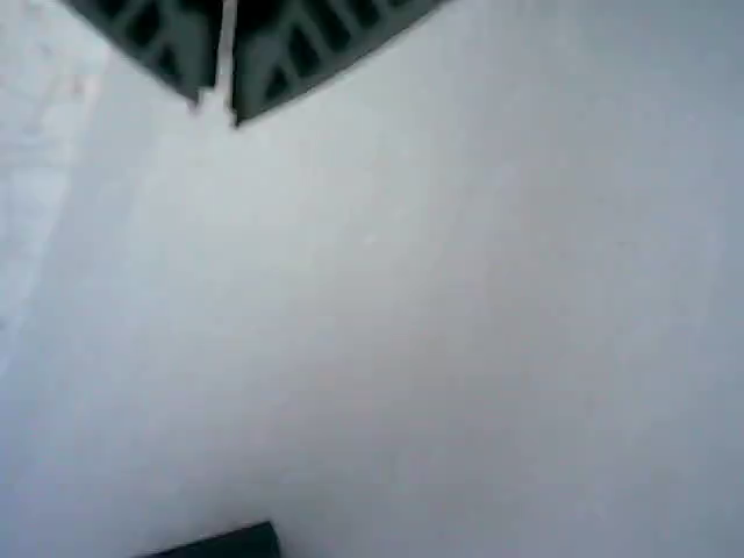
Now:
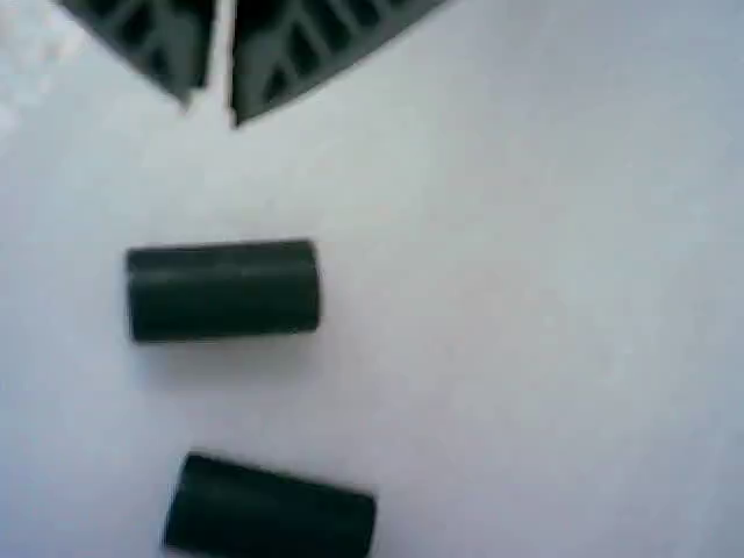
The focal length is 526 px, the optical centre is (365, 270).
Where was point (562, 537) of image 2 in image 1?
[598, 397]
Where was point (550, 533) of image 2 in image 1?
[584, 394]
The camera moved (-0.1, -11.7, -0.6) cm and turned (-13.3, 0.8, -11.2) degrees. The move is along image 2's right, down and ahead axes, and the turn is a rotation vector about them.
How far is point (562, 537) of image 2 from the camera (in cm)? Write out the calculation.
In image 1: (598, 397)
Lens distortion: small
Without the rotation = (598, 397) rotated by (13.3, -0.8, 11.2) degrees = (565, 313)
Parallax in y = 313 − 537 = -224 px
Pixels from centre = 313 − 270 = 43 px
Depth = (focal length × move down − pixels from centre × move ahead) ÷ parallax = (526 × (-11.7) − 43 × (-0.6)) ÷ (-224) = (-6154.2 − (-25.8)) ÷ (-224) = -6128.4 ÷ (-224) = 27.4 cm
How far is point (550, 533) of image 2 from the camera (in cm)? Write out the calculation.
In image 1: (584, 394)
Lens distortion: small
Without the rotation = (584, 394) rotated by (13.3, -0.8, 11.2) degrees = (553, 308)
Parallax in y = 308 − 533 = -225 px
Pixels from centre = 308 − 270 = 38 px
Depth = (focal length × move down − pixels from centre × move ahead) ÷ parallax = (526 × (-11.7) − 38 × (-0.6)) ÷ (-225) = (-6154.2 − (-22.8)) ÷ (-225) = -6131.4 ÷ (-225) = 27.3 cm
